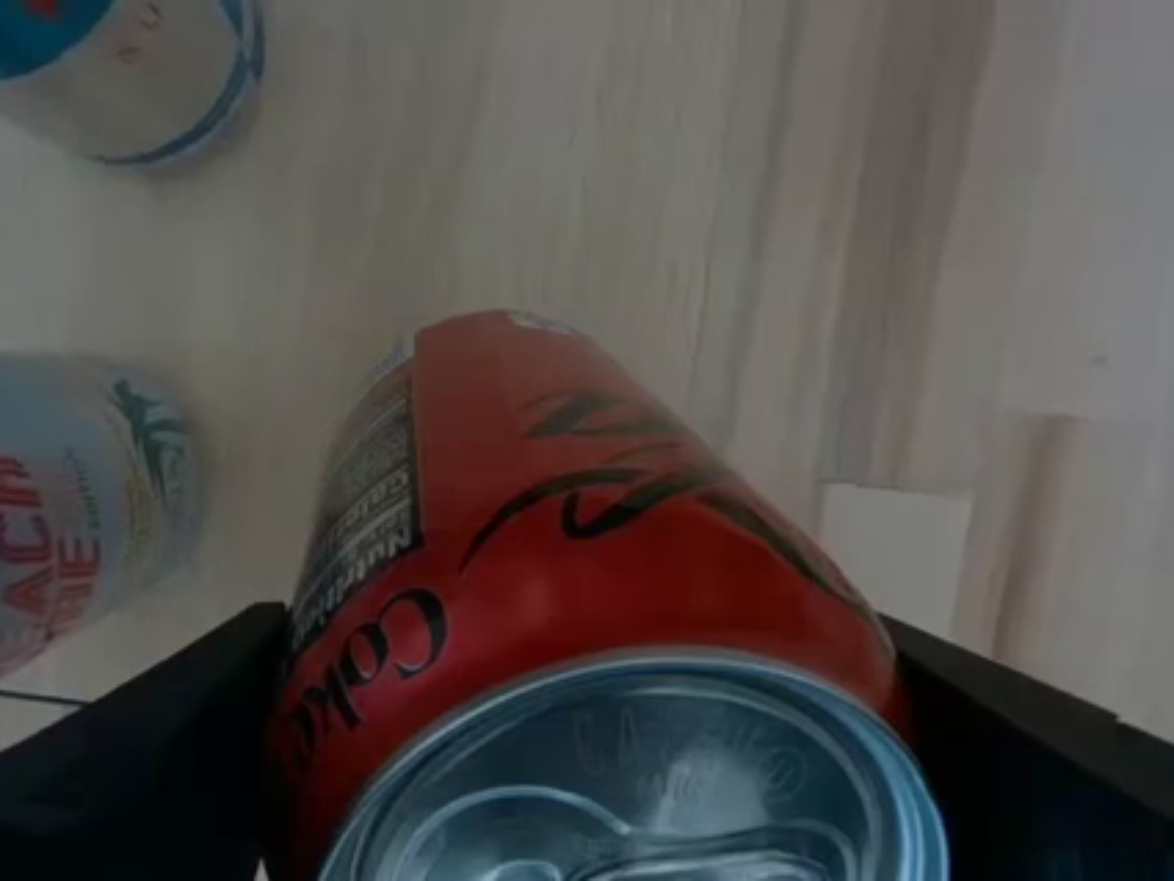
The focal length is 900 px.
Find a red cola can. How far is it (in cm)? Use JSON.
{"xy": [603, 802], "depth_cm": 7.5}
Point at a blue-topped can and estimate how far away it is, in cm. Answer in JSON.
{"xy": [120, 75], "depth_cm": 14.5}
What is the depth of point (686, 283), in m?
0.200
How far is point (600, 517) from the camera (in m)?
0.078
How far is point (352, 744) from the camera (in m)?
0.075
